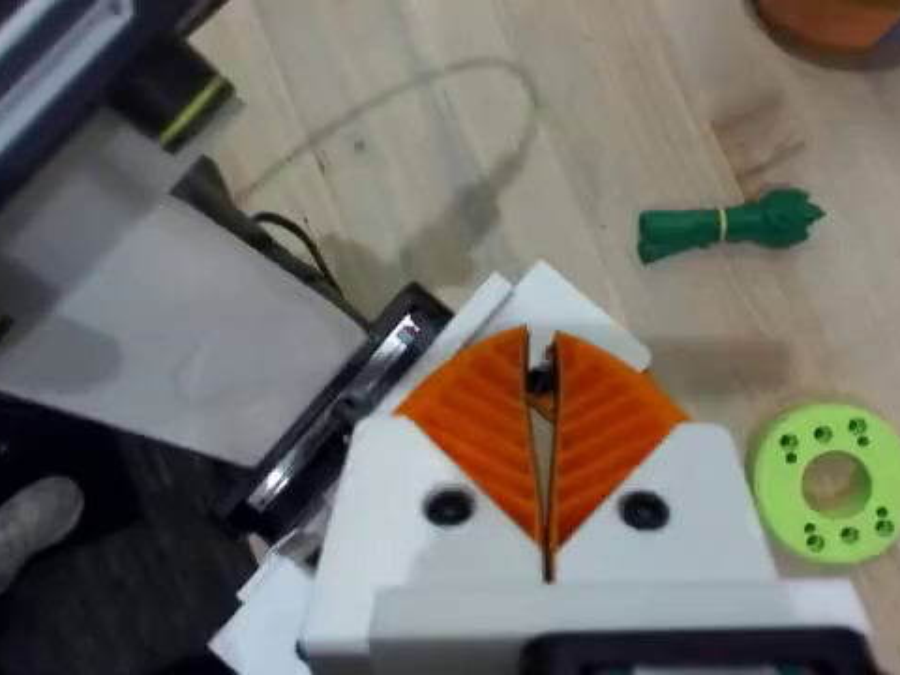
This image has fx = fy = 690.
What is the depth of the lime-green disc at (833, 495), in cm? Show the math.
Physical size: about 8.8 cm
Edges: (833, 404), (833, 563)
Size in pixels = 563 - 404 = 159 px
Distance from the camera = focal length * physical size / size in pixels = 690 * 8.8 / 159 = 38.2 cm
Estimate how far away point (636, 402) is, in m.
0.17
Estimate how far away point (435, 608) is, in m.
0.11
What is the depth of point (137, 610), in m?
1.39
